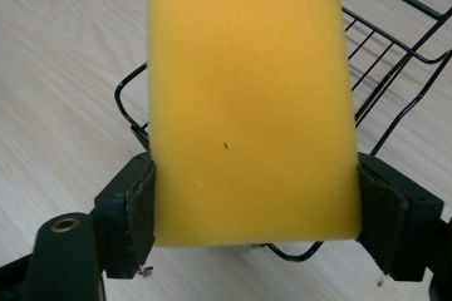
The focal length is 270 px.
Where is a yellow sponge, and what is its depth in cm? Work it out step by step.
Pixel: (251, 126)
Edges: (149, 124), (352, 114)
Size in the image = sqrt((352 - 149)^2 + (124 - 114)^2) = 203 px
Physical size: about 6.6 cm
Depth = focal length * physical size / size in the image = 270 * 6.6 / 203 = 8.8 cm
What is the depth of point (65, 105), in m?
0.225
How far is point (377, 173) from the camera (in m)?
0.081
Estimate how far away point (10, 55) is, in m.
0.244
